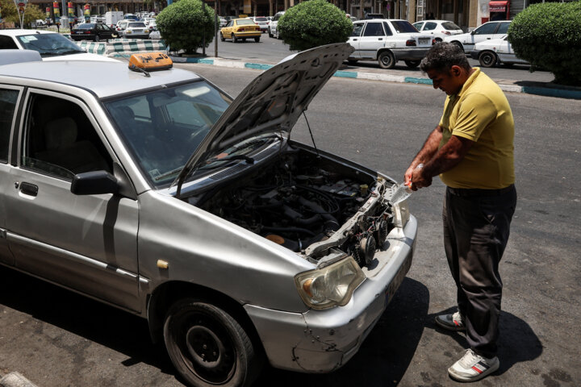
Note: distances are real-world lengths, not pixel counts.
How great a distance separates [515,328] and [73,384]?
2920 mm

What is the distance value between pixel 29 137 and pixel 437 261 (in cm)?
340

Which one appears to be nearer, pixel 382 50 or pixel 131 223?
pixel 131 223

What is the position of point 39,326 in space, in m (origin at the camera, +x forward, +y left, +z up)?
(4.07, 1.77, -0.94)

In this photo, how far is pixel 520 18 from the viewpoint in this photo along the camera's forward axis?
44.3 ft

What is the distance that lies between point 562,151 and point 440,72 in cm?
611

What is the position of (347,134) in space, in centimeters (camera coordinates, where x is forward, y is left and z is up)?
(969, -96, 100)

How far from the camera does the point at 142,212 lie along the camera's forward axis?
10.6 feet

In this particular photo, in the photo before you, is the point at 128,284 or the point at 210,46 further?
the point at 210,46

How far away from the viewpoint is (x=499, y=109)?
127 inches

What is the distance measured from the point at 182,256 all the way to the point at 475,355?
187 centimetres

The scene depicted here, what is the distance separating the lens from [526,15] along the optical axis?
1339 centimetres

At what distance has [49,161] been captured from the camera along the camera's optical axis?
3.79 meters

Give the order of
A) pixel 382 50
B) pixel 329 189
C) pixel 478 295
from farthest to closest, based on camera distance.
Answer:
1. pixel 382 50
2. pixel 329 189
3. pixel 478 295

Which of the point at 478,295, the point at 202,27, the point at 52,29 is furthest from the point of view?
the point at 52,29

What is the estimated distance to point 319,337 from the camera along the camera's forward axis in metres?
2.84

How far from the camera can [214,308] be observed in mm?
3074

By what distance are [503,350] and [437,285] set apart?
3.08ft

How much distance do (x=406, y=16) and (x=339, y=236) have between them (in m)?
45.8

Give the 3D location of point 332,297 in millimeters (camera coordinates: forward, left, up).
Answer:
(2926, -215, -531)

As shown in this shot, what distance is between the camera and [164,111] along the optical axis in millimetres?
3957

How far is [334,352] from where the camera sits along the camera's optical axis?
2889 millimetres

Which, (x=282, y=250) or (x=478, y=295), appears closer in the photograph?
(x=282, y=250)
